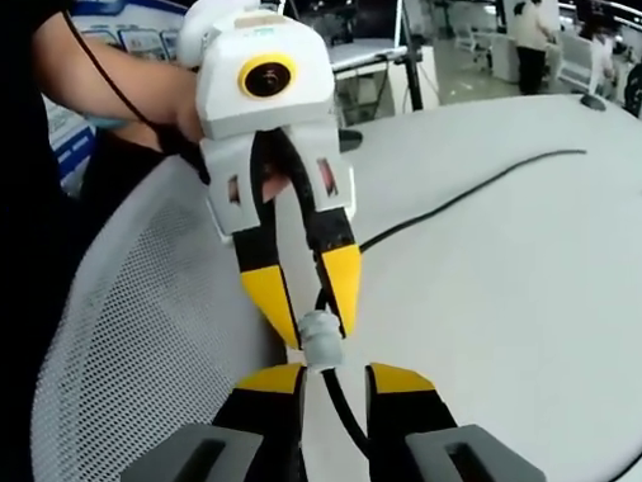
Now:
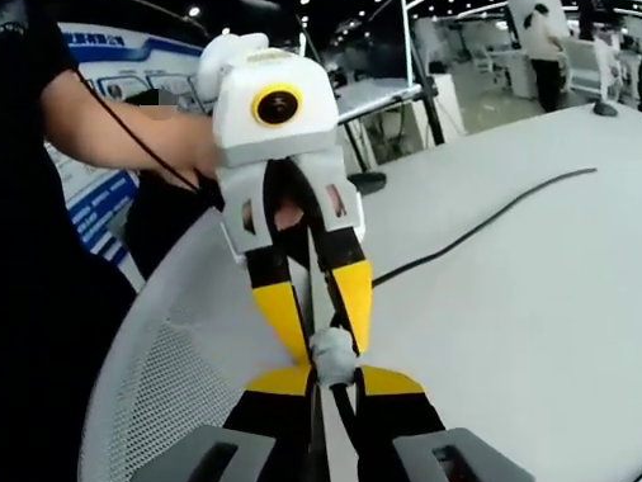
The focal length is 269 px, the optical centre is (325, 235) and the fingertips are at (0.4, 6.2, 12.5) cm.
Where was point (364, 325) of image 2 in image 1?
[352, 309]
